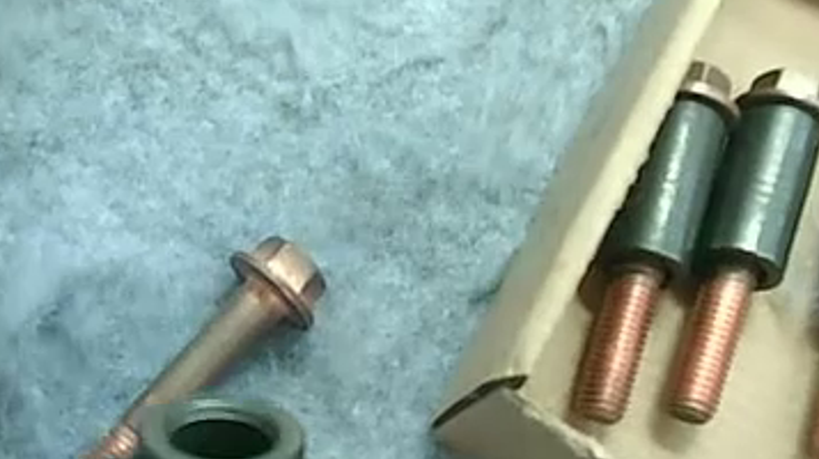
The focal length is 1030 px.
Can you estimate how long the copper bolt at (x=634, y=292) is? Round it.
0.03m end to end.
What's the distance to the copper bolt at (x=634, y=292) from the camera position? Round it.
Its depth is about 0.20m.
